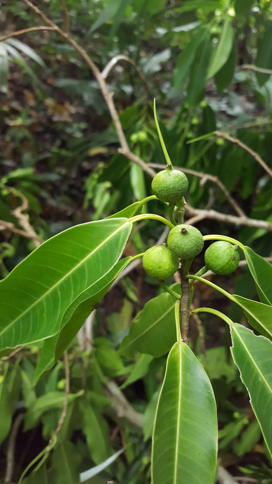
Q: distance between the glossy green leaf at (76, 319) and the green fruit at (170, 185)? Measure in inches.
2.5 inches
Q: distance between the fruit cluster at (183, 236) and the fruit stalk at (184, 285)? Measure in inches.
1.2 inches
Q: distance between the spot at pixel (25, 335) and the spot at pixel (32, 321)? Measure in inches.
0.2 inches
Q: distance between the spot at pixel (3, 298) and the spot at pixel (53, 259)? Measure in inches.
1.0 inches
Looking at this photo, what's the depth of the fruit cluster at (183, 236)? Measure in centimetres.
12.6 centimetres
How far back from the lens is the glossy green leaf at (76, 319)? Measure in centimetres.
12.9 centimetres
